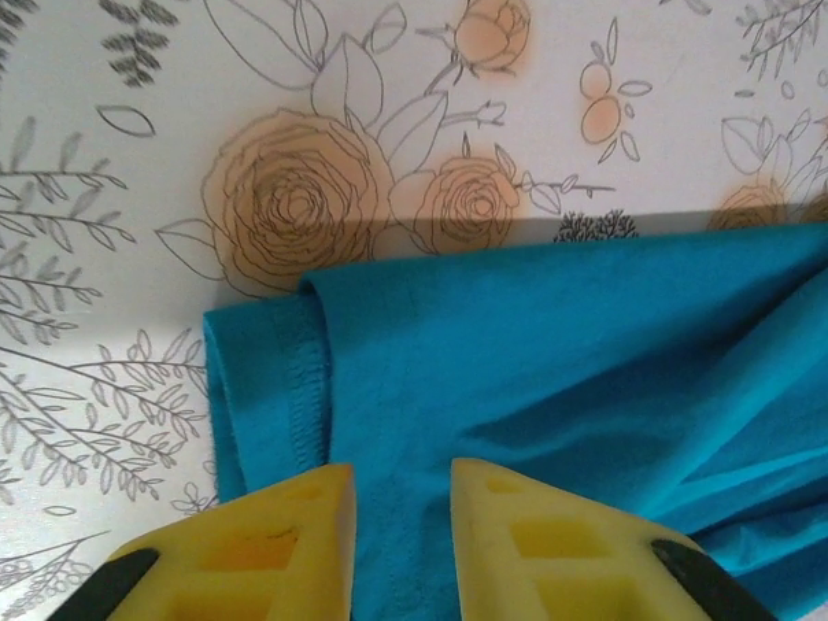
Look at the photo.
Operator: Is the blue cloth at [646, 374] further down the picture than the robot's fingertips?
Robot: no
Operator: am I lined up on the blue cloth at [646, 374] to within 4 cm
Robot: no
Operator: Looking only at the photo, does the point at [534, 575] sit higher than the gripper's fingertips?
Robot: no
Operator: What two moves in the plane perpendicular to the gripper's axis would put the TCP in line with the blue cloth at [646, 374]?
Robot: 7.5 cm to the right; 2.2 cm down
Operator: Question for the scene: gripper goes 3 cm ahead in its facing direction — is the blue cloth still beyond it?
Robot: yes
